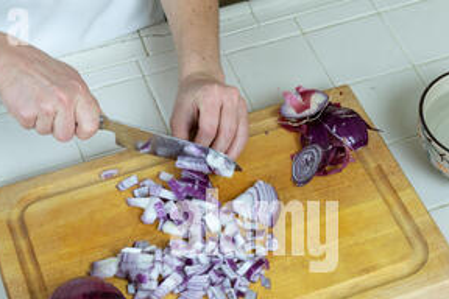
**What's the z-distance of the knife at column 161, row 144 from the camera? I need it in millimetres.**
1345 mm, roughly.

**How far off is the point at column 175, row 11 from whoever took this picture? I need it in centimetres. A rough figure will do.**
Its depth is about 144 cm.

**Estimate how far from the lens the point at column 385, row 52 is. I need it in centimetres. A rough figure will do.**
Around 154 cm.

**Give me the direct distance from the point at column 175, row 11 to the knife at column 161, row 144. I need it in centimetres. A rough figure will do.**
About 19 cm.

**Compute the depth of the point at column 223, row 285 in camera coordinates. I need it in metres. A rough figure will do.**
Around 1.29 m.

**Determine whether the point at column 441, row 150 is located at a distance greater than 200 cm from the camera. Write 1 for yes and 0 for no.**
0

